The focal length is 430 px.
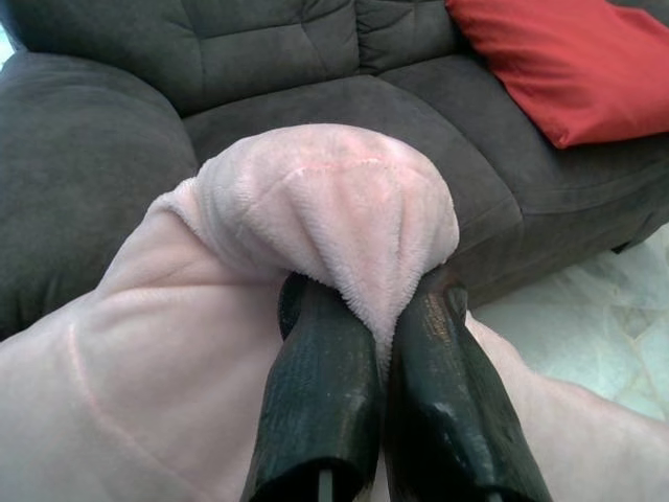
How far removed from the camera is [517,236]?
737 mm

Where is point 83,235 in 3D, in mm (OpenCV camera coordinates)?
(-243, -11, 404)

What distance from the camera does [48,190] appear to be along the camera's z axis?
0.432 meters

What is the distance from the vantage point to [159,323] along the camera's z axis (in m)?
0.117

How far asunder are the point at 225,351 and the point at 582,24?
1.024 m

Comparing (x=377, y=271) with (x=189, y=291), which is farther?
(x=189, y=291)

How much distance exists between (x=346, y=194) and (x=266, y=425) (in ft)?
0.124

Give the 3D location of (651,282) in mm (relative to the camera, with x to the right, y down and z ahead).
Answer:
(820, 94, 1109)

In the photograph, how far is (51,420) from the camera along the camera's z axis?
4.64 inches

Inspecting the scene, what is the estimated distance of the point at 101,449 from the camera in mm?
113

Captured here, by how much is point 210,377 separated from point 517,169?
742 millimetres

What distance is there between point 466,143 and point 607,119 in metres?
0.237

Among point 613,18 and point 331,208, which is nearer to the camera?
point 331,208

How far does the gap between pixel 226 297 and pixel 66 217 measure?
37.8 cm

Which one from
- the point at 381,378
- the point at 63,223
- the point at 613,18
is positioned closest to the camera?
the point at 381,378

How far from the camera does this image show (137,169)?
0.499 meters

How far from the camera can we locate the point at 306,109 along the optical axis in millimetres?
810

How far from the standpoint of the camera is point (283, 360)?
0.201ft

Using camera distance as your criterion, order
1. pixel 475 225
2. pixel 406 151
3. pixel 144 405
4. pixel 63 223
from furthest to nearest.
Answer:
pixel 475 225 → pixel 63 223 → pixel 144 405 → pixel 406 151

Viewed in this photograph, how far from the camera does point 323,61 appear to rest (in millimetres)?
923

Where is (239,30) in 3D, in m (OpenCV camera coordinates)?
(-0.193, -0.425, 0.835)

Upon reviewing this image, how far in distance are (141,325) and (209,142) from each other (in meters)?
0.699

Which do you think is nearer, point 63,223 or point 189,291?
point 189,291
